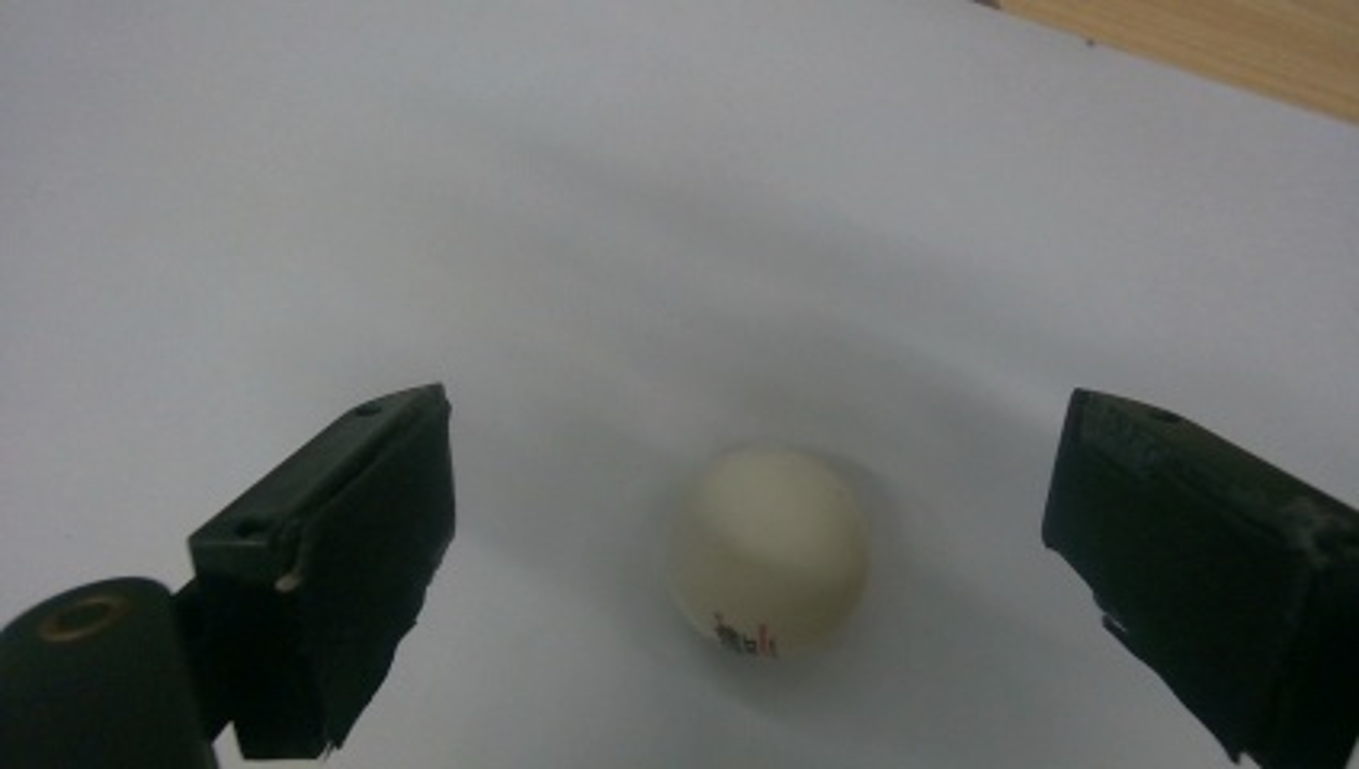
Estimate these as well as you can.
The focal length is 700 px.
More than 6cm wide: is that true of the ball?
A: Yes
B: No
B: No
